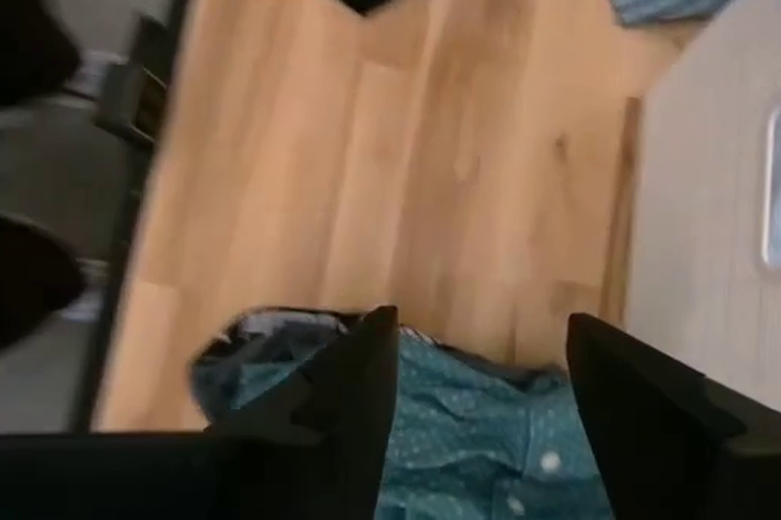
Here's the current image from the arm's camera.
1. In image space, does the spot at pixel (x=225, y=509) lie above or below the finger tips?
below
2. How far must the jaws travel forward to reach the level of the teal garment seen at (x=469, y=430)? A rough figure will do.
15 cm
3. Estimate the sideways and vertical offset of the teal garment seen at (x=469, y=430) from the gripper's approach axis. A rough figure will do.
1 cm right, then 16 cm down
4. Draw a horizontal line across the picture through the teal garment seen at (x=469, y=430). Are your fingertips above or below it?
above
